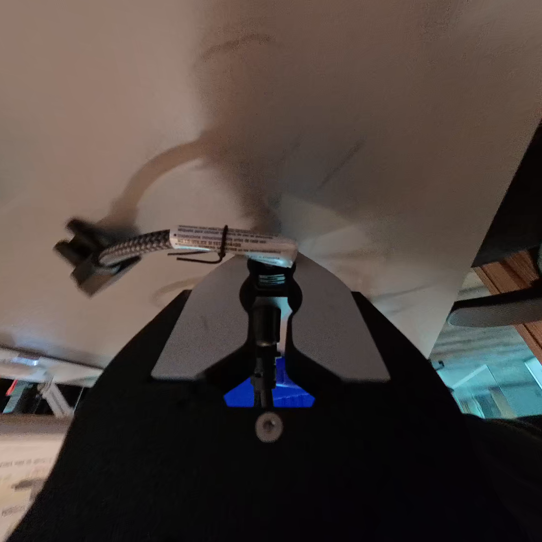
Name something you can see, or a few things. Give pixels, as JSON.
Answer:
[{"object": "black-and-white braided power cord", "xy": [137, 246]}]

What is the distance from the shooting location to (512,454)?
27.5cm

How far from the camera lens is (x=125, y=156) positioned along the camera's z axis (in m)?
0.115

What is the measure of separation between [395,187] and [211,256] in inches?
5.38

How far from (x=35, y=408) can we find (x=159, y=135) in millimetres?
1724

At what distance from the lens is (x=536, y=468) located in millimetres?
250

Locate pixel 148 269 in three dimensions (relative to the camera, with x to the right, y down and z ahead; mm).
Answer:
(-103, -2, 191)

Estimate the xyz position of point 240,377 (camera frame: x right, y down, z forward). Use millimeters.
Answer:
(-10, 34, 72)

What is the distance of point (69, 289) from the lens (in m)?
0.208

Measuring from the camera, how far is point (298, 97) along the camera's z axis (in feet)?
0.324

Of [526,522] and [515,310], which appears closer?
[526,522]

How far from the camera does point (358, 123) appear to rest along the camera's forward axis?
10.8 centimetres

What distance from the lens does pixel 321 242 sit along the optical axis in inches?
6.89

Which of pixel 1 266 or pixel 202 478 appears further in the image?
pixel 1 266

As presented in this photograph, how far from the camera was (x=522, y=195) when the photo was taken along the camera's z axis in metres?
0.183

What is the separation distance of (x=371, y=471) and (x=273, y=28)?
0.132m

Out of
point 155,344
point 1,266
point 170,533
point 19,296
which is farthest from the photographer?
point 19,296

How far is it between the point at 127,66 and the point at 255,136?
0.178 ft
